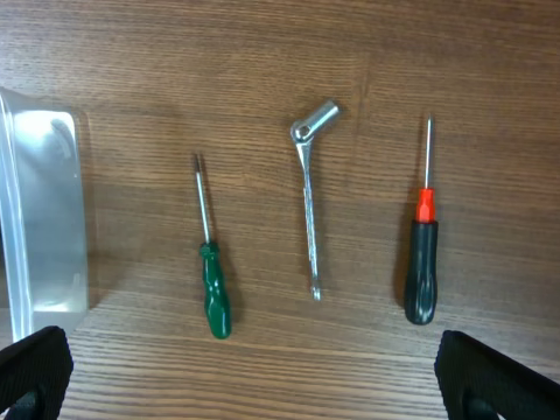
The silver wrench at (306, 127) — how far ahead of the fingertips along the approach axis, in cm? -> I'd say 19.0 cm.
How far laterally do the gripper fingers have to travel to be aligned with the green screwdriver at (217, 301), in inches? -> Maybe 1.1 in left.
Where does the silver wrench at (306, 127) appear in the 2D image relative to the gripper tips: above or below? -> In the 2D image, the silver wrench at (306, 127) is above the gripper tips.
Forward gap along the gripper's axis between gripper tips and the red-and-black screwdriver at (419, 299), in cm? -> 14.5 cm forward.
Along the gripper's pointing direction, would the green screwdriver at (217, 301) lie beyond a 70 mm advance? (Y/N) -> Y
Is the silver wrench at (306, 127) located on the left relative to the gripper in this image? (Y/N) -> N
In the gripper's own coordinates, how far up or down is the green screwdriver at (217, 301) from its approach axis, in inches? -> Move 4.2 in down.
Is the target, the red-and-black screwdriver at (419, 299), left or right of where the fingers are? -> From what I can see, right.
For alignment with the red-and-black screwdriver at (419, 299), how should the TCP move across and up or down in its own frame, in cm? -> Move 11.6 cm right and 9.8 cm down.
